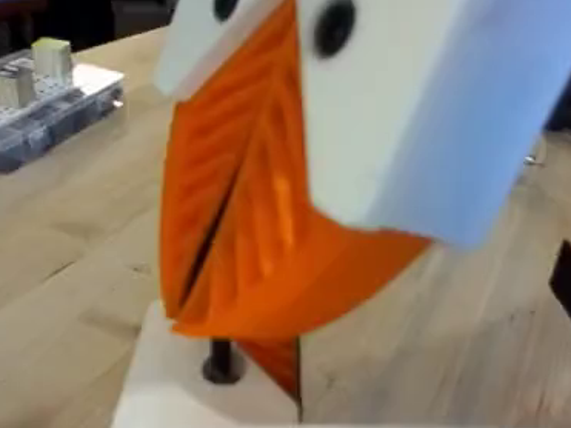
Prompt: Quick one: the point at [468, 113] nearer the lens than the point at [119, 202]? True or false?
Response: True.

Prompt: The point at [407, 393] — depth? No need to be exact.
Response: 356 mm.

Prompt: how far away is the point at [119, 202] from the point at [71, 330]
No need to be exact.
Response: 152 mm.

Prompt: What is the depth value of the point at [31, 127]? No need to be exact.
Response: 522 mm.

